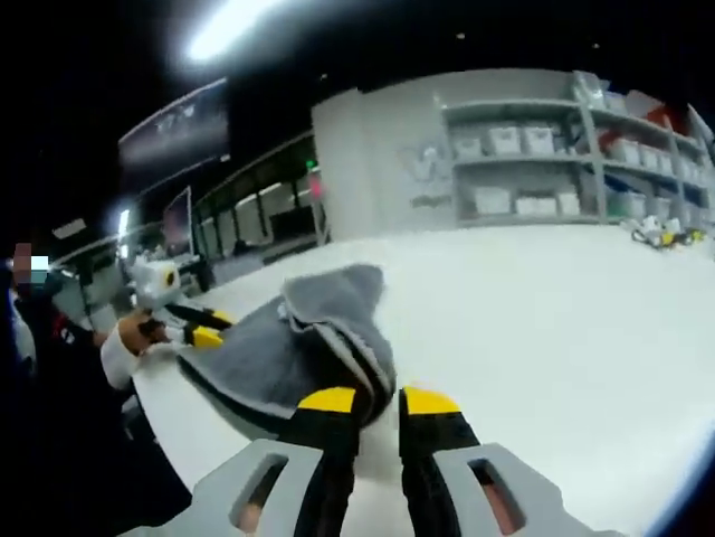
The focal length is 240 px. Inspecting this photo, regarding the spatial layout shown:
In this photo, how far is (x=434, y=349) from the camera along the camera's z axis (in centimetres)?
22.0

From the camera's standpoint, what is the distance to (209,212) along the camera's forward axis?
4.565m

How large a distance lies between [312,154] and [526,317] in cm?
399.5

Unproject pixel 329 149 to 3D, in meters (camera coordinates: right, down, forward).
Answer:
(-0.545, -1.622, 2.645)

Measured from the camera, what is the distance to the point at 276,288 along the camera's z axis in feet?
1.842

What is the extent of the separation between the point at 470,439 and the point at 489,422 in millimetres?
87

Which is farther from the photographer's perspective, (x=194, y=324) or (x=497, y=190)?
(x=497, y=190)

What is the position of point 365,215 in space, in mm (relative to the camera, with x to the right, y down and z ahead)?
(-78, -758, 2792)

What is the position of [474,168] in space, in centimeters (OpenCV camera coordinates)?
(113.4, -122.6, 227.8)

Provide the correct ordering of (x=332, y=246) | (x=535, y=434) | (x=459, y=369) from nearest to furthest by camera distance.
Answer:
(x=535, y=434)
(x=459, y=369)
(x=332, y=246)

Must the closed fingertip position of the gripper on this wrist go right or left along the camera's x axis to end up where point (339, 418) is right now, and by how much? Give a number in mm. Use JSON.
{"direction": "left", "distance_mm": 23}

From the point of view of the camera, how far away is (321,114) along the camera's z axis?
2.521m

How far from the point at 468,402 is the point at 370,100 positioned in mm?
3277

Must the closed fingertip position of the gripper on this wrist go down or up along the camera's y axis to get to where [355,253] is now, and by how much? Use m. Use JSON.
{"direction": "up", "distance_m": 0.144}

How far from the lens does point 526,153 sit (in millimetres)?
1580

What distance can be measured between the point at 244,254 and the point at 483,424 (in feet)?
8.696

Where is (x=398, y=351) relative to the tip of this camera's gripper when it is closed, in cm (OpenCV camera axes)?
(1.4, 1.7, 10.1)

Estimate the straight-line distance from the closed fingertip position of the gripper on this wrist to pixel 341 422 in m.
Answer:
0.060

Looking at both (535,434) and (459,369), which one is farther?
(459,369)

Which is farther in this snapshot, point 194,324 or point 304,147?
point 304,147

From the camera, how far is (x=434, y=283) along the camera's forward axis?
39.7 centimetres

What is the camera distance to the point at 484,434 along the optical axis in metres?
0.112

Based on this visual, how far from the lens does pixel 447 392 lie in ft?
0.520

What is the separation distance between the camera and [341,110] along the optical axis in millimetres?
2421

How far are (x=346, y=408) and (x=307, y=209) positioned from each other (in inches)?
135.09

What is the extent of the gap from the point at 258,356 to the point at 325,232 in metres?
2.870

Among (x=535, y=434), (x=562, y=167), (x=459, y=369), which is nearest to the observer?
(x=535, y=434)
